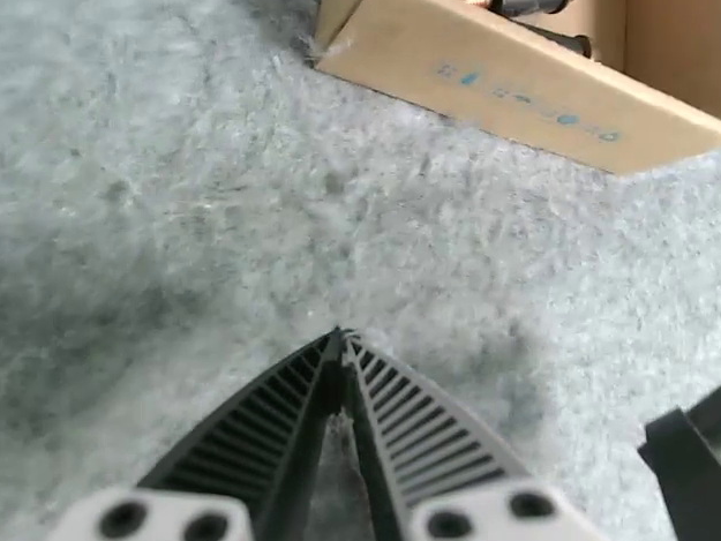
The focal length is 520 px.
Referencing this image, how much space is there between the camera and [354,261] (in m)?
0.173

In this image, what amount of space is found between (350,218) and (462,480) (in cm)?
10.9

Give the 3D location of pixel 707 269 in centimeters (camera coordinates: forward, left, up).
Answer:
(25.4, -16.9, 0.1)

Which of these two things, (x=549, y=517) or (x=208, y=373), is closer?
(x=549, y=517)

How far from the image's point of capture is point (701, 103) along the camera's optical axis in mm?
206

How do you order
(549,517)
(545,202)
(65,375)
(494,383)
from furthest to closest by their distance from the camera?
1. (545,202)
2. (494,383)
3. (65,375)
4. (549,517)

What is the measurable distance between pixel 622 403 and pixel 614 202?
8.7 centimetres

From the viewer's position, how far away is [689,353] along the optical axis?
0.239m

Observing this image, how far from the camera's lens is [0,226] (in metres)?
0.133

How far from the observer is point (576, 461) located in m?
0.204

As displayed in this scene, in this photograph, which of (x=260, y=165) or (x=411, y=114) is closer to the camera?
(x=260, y=165)

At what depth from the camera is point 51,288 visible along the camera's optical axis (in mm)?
135

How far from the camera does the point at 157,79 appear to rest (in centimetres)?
15.6

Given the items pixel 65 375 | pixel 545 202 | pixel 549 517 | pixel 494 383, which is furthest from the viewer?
pixel 545 202

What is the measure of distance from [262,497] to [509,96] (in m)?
0.153

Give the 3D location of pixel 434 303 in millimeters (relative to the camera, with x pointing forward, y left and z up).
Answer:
(184, -26, -12)

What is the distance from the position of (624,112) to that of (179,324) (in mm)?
165

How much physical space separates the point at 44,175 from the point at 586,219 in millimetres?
199

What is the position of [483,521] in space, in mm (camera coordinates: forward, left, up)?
(70, -17, -34)

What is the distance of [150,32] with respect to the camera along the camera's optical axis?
15.8 centimetres

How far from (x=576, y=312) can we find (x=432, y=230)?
0.073 metres

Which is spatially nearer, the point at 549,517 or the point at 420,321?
the point at 549,517

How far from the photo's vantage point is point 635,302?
0.745 ft
